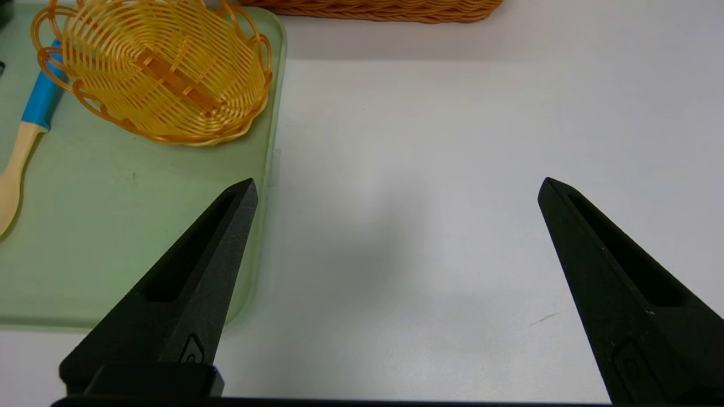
The surface at (664,246) and the surface at (535,102) sit about 14 cm from each other.
The estimated depth of the green tray at pixel (142,226) from the camera is 27 cm.
From the camera's viewpoint, the farther of the surface at (535,102) and the surface at (57,357) is the surface at (535,102).
